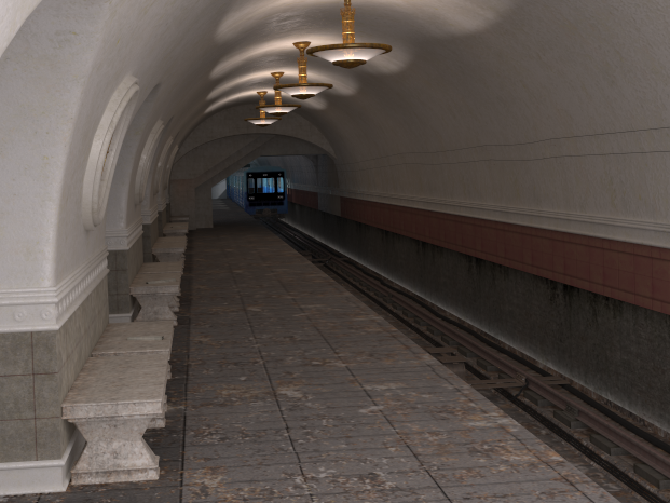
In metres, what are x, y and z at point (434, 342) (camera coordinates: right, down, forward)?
(1.66, 1.52, 16.28)

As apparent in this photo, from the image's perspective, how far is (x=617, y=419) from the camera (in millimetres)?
10800

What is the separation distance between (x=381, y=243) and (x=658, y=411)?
15.2 m

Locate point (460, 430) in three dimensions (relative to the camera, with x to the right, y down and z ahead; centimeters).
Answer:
(88, 126, 693)

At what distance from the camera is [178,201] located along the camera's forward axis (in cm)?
3156

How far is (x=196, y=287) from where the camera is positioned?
15700 mm

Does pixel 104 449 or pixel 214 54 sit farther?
pixel 214 54

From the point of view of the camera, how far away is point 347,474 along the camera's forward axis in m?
5.99

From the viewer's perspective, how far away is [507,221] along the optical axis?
14660mm

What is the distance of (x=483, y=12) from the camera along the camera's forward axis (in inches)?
430

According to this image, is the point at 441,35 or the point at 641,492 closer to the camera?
the point at 641,492

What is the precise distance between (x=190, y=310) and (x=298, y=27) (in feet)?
14.7

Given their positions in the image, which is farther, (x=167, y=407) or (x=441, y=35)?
(x=441, y=35)

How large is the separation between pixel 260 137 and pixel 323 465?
26.3m

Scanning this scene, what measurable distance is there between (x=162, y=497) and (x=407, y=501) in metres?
1.42

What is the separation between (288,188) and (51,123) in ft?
143

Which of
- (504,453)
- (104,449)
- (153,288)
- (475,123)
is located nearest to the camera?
(104,449)

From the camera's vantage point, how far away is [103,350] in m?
7.56

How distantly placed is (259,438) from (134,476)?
44.3 inches

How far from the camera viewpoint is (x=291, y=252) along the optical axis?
21977 millimetres

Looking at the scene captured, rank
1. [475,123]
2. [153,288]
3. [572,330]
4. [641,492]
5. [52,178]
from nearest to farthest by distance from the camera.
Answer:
1. [52,178]
2. [641,492]
3. [153,288]
4. [572,330]
5. [475,123]

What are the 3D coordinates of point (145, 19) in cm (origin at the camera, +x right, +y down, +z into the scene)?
(-126, -153, 621)

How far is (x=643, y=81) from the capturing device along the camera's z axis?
366 inches
